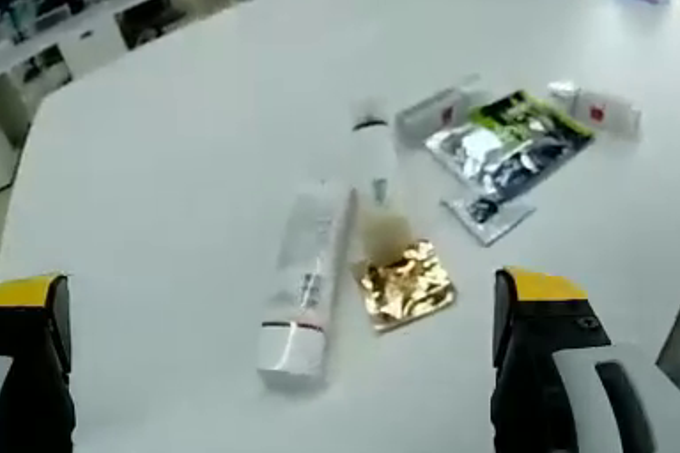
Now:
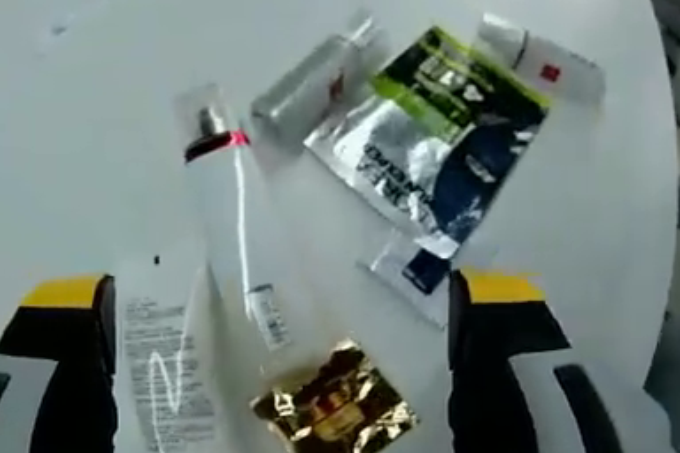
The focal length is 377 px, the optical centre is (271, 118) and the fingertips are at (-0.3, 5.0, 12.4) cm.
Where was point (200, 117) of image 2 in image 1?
[366, 111]
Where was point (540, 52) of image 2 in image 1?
[588, 100]
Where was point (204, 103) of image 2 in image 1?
[369, 105]
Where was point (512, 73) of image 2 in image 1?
[569, 116]
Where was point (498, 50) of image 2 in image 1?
[562, 102]
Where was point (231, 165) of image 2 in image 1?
[378, 133]
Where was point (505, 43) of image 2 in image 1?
[565, 97]
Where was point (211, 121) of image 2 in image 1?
[372, 114]
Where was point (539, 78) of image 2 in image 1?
[589, 119]
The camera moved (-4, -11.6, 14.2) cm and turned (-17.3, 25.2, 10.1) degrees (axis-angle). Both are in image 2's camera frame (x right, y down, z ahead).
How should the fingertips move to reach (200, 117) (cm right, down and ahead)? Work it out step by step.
Same point in image 1: (366, 111)
Lens distortion: small
Corrected for the turn = (366, 111) rotated by (17.3, -25.2, -10.1) degrees = (184, -10)
Shift in y = -10 - 117 = -127 px
Pixels from centre = -10 - 118 = -128 px
Depth = (focal length × move down - pixels from centre × move ahead) / shift = (377 × (-11.6) - (-128) × 14.2) / (-127) = (-4373.2 - (-1817.6)) / (-127) = -2555.6 / (-127) = 20.1 cm
Right of the camera = (x - centre x) × depth / focal length = (200 - 271) × 20.1 / 377 = -3.8 cm
Down from the camera = (y - centre y) × depth / focal length = (117 - 118) × 20.1 / 377 = -0.1 cm
From the fingertips = (right, down, depth) - fingertips = (-3.8, -0.1, 20.1) - (-0.3, 5.0, 12.4) = (-3.5, -5.1, 7.7) cm
Between the fingers? no
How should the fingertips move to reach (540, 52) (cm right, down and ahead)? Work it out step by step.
Same point in image 1: (588, 100)
Lens distortion: too large to triangulate
Estimated depth ≈ 22.7 cm
Right of the camera ≈ 20.3 cm
Down from the camera ≈ -5.0 cm
From the fingertips = (right, down, depth) - fingertips = (20.3, -5.0, 22.7) - (-0.3, 5.0, 12.4) = (20.6, -10.0, 10.3) cm
Between the fingers? no
